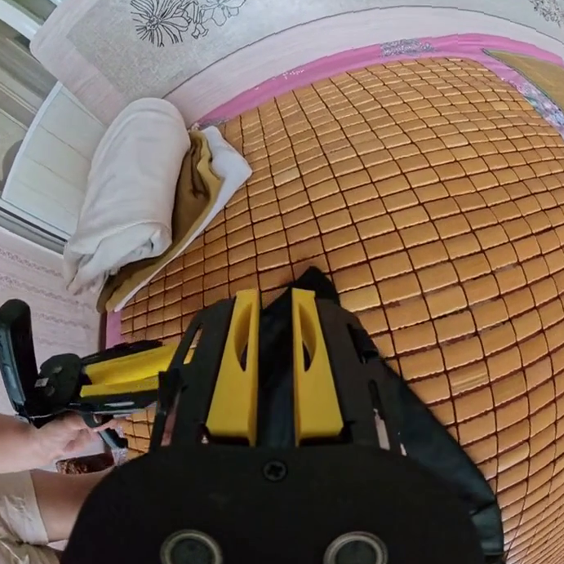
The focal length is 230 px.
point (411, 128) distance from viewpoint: 26.8 centimetres.
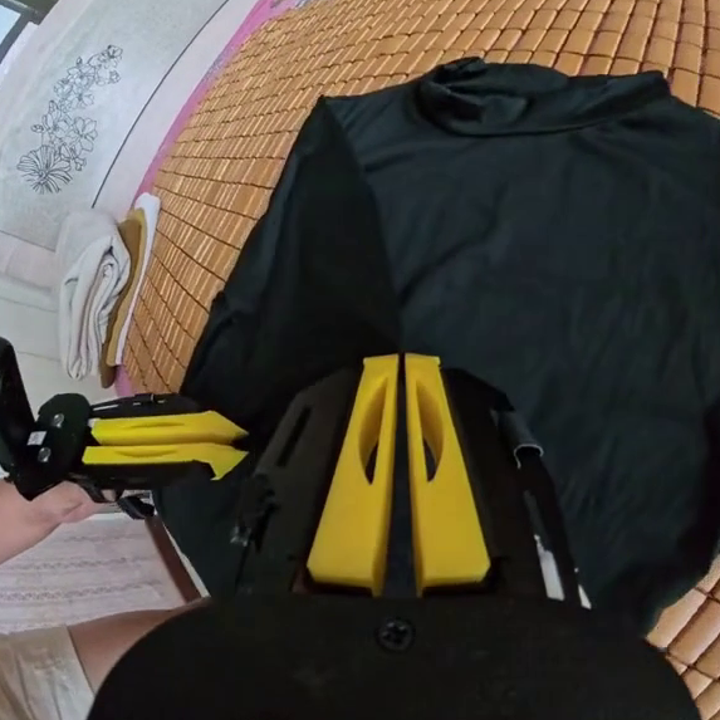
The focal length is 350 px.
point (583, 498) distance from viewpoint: 16.1 centimetres.
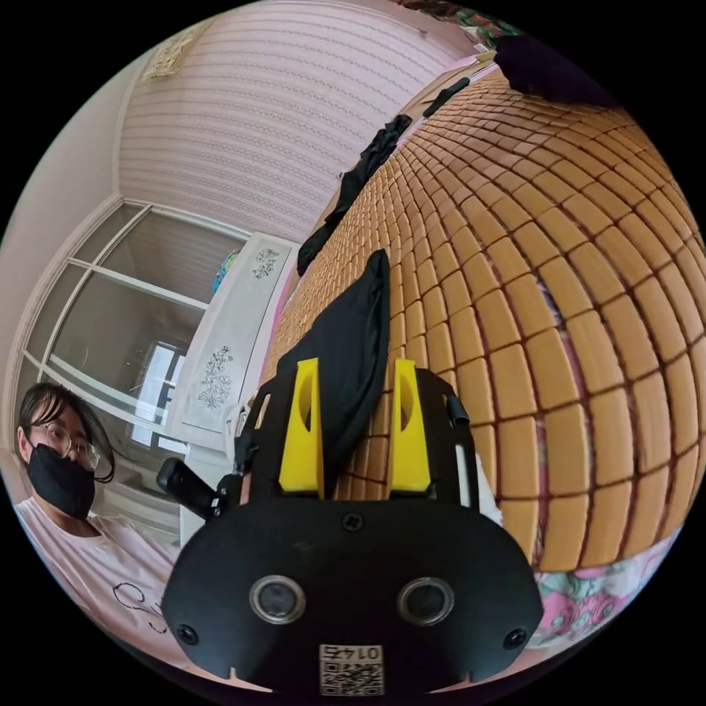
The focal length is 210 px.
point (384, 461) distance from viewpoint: 17.2 centimetres.
